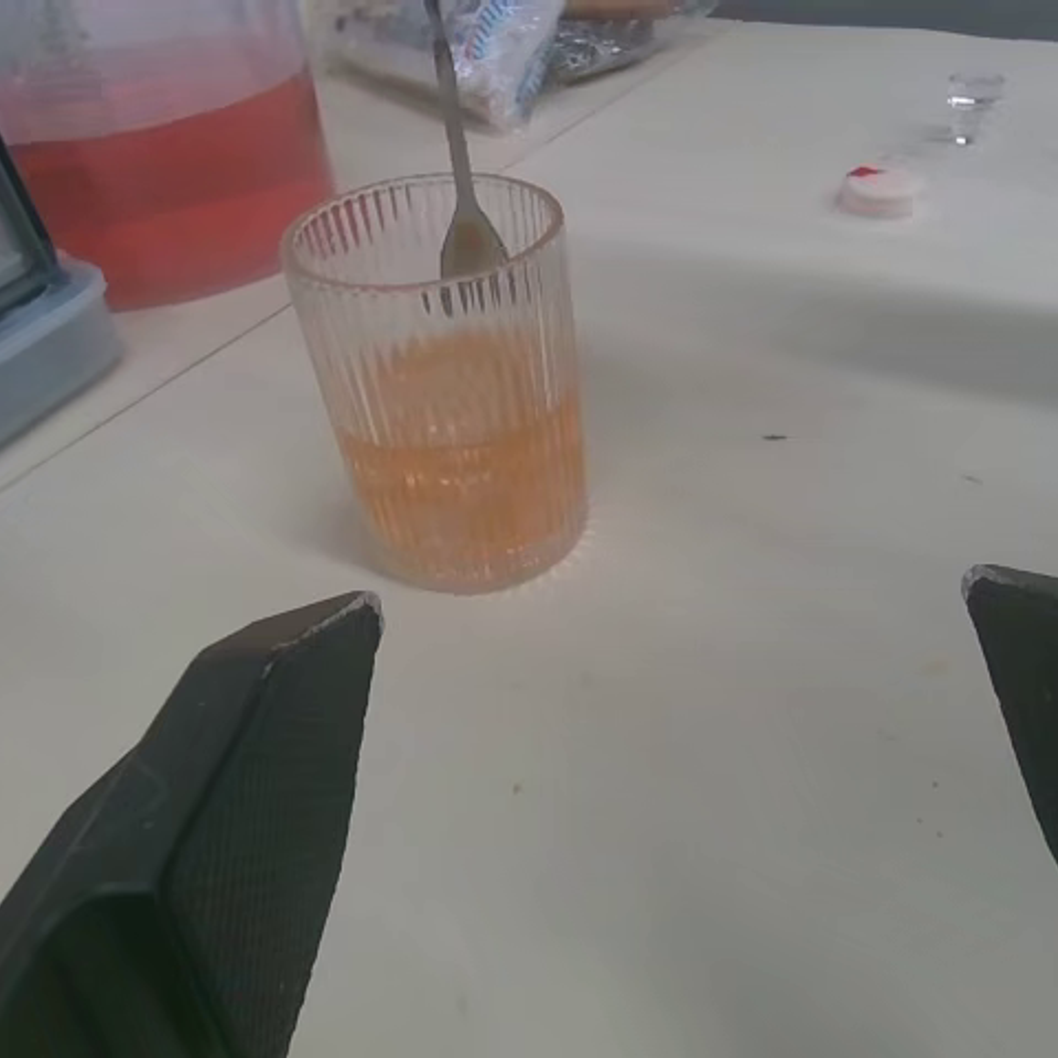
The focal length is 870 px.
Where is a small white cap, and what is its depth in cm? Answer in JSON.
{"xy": [871, 192], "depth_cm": 40.3}
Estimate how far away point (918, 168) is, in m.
0.439
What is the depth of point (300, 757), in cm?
7.5
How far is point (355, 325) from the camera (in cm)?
19.7
